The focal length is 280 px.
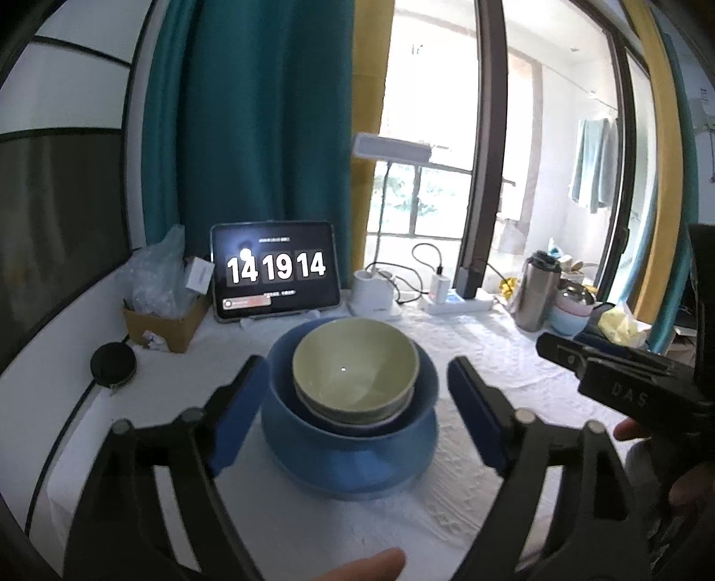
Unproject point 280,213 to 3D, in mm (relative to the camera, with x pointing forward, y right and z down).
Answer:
(537, -154, -155)

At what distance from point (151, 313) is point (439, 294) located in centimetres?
53.6

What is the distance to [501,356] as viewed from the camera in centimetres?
43.9

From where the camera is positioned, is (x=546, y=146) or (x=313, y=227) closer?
(x=313, y=227)

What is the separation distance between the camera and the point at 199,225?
500 mm

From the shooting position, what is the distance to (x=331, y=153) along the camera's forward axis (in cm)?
46.1

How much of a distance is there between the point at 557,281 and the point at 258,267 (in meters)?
0.61

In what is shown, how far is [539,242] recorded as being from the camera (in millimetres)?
2160

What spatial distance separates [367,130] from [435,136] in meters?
0.56

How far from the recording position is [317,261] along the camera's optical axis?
0.53 metres

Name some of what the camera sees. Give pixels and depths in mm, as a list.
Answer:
- clock (274,270): 494 mm
- blue bowl (286,385): 235 mm
- cardboard box (165,322): 336 mm
- pale green bowl (355,369): 280 mm

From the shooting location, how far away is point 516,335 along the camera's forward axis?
1.652 ft

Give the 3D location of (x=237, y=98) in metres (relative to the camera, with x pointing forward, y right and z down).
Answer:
(0.383, -0.217, -0.352)

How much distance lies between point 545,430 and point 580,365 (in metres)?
0.08

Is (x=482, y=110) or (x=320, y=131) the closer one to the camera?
(x=320, y=131)

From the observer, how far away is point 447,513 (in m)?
0.19

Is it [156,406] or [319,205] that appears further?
[319,205]

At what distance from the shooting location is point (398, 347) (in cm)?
26.9
